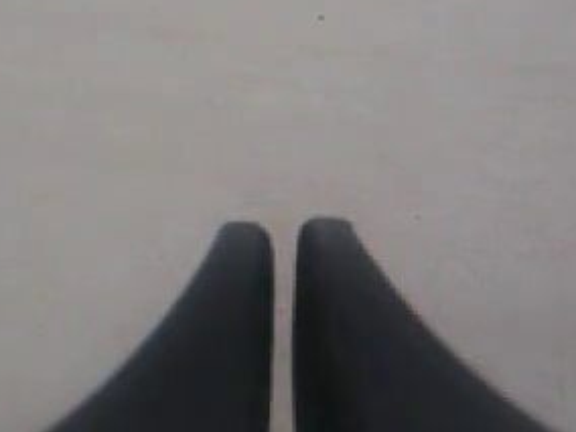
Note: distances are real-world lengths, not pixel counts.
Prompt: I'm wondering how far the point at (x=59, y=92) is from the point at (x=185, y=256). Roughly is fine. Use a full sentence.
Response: Measured in 3D, the distance from the point at (x=185, y=256) to the point at (x=59, y=92) is 12 cm.

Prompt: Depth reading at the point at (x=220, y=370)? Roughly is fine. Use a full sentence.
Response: The point at (x=220, y=370) has a depth from the camera of 8 cm.

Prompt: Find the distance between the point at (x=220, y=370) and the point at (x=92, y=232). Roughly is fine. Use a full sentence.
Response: The real-world distance between the point at (x=220, y=370) and the point at (x=92, y=232) is approximately 31 cm.

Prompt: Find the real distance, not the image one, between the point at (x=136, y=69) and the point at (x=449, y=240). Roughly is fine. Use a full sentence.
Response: A string stretched from the point at (x=136, y=69) to the point at (x=449, y=240) would measure 17 cm.

